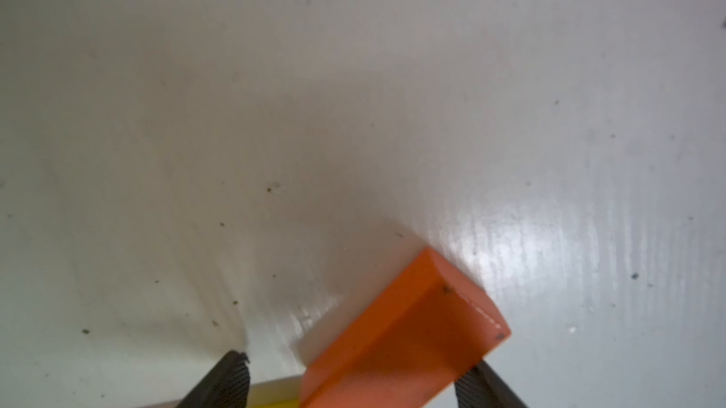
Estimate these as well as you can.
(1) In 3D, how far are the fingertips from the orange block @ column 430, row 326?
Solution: ~3.1cm
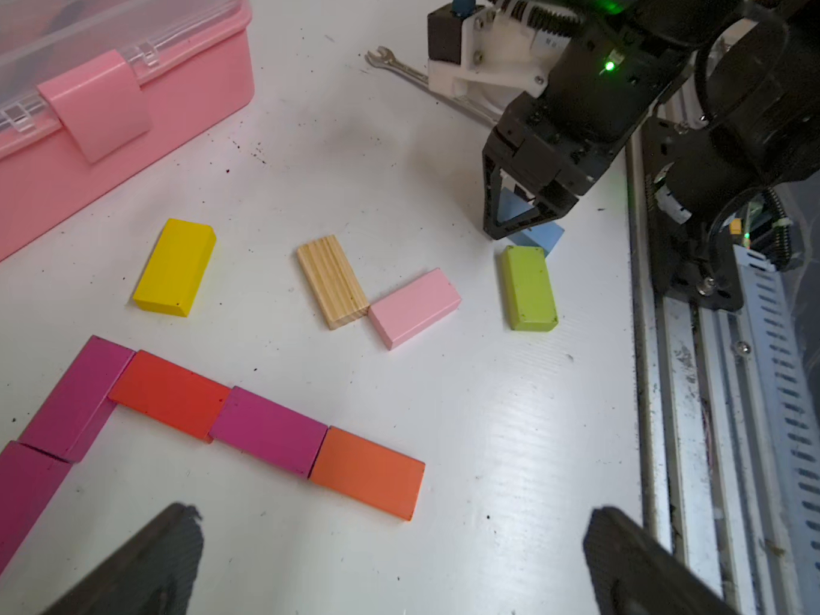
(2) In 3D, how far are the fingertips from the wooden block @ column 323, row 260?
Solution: ~20.2cm
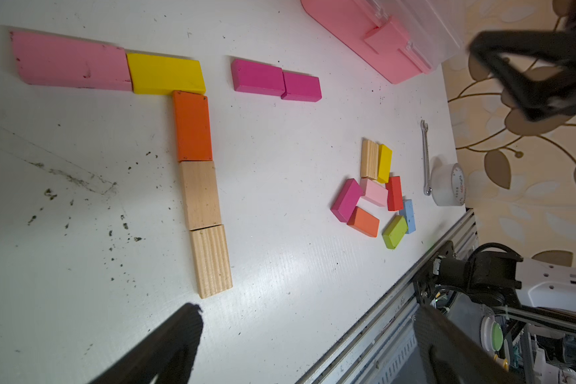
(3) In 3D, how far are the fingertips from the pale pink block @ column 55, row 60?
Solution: ~23.4cm
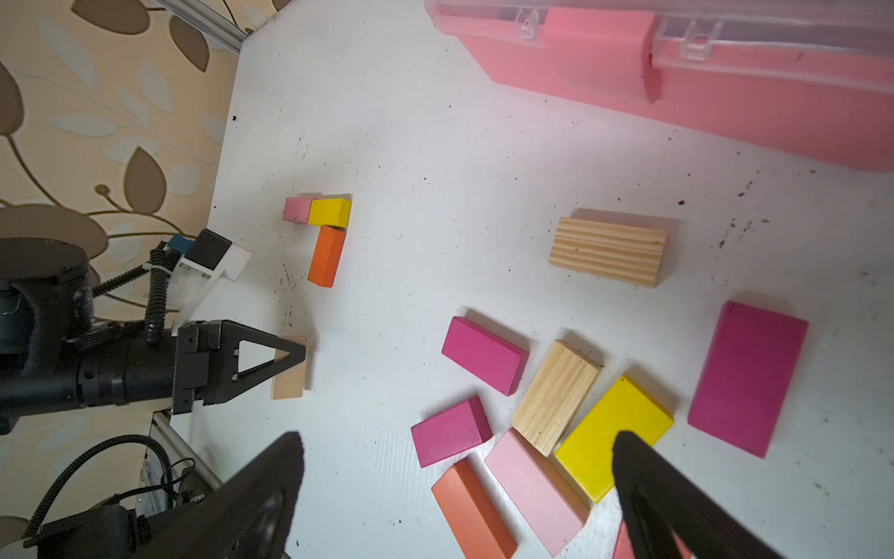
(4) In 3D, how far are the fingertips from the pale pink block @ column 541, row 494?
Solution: ~12.7cm
